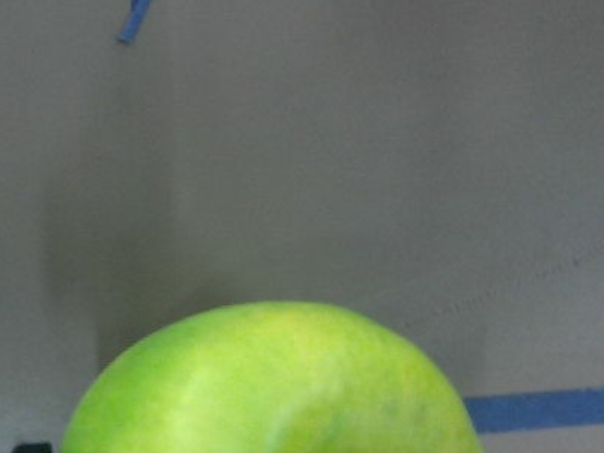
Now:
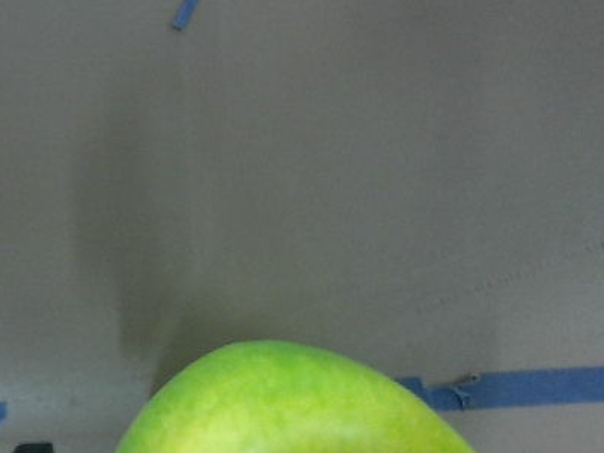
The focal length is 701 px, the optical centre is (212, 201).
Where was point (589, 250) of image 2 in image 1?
[561, 269]
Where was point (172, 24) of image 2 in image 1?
[118, 38]
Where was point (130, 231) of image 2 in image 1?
[78, 257]
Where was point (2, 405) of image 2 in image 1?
out of view
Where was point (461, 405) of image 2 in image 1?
hidden
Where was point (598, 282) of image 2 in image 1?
[571, 301]
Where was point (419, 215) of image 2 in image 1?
[383, 236]
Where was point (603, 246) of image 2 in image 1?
[575, 264]
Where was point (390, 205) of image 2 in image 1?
[353, 225]
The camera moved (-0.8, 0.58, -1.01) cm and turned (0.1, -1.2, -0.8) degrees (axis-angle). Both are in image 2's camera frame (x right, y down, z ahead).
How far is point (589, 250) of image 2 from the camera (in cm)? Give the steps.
Match in image 1: (561, 269)
Lens distortion: small
Without the rotation = (561, 269) rotated by (-0.1, 1.2, 0.8) degrees = (579, 276)
Parallax in y = 276 − 250 = 26 px
Pixels from centre = 276 − 201 = 75 px
Depth = (focal length × move down − pixels from centre × move ahead) ÷ parallax = (701 × 0.58 − 75 × (-1.01)) ÷ 26 = (406.58 − (-75.75)) ÷ 26 = 482.33 ÷ 26 = 18.6 cm
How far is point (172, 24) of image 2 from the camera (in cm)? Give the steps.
Match in image 1: (118, 38)
Lens distortion: small
Without the rotation = (118, 38) rotated by (-0.1, 1.2, 0.8) degrees = (135, 39)
Parallax in x = 135 − 172 = -37 px
Pixels from centre = 135 − 212 = -77 px
Depth = (focal length × move right − pixels from centre × move ahead) ÷ parallax = (701 × (-0.8) − (-77) × (-1.01)) ÷ (-37) = (-560.8 − 77.77) ÷ (-37) = -638.57 ÷ (-37) = 17.3 cm
